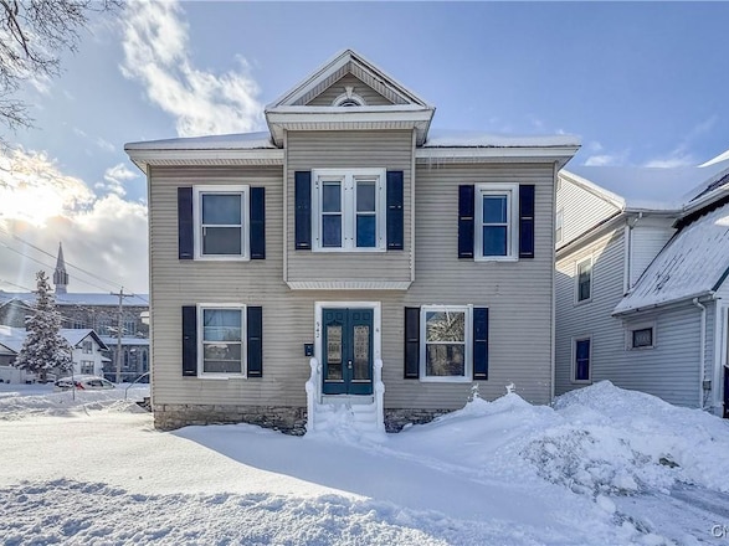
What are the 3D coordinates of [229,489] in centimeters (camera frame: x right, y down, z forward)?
(-156, 250, 460)

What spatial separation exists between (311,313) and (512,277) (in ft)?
15.2

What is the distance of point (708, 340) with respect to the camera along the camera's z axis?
8.67m

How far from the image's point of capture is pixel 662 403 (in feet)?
26.5

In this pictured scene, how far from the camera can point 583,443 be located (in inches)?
245

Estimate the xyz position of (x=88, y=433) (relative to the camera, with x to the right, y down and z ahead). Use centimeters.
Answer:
(-547, 318, 789)

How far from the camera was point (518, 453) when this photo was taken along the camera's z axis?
20.0ft

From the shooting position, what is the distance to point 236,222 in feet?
30.4

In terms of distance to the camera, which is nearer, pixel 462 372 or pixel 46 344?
pixel 462 372

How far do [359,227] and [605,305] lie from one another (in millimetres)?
8330

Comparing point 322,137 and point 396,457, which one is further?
point 322,137

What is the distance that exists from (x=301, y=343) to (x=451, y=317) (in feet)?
11.4

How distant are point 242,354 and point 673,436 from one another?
329 inches

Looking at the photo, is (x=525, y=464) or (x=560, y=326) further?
(x=560, y=326)

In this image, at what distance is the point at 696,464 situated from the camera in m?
6.20

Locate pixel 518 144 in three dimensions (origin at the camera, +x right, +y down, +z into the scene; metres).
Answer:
(3.39, -2.83, 8.75)

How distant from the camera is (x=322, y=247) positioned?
8603mm

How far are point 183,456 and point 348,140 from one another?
21.6 feet

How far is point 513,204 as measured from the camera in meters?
9.06

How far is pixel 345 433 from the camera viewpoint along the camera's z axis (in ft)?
24.6

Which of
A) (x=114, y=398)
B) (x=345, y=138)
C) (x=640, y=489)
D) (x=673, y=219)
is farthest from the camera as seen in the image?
(x=114, y=398)

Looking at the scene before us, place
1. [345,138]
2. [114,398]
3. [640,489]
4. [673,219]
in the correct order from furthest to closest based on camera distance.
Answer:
[114,398] → [673,219] → [345,138] → [640,489]

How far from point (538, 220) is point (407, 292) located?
3381mm
